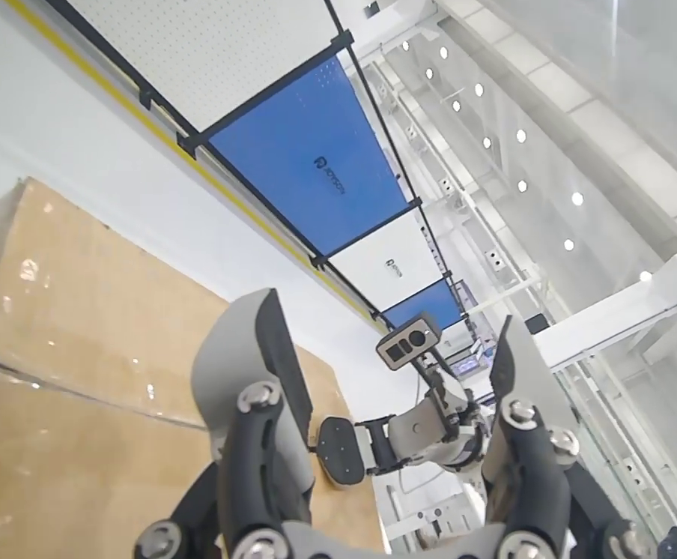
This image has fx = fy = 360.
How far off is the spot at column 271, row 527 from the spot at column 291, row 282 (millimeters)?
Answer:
Approximately 2980 mm.
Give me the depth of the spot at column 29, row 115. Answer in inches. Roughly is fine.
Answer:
Approximately 60 in.
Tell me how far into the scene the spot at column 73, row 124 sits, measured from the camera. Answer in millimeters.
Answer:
Approximately 1734 mm.
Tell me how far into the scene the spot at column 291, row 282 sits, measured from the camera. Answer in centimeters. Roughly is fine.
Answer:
Approximately 302 cm.
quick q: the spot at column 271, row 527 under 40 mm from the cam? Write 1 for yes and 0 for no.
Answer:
0
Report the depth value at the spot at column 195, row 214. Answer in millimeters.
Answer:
Approximately 2266 mm.
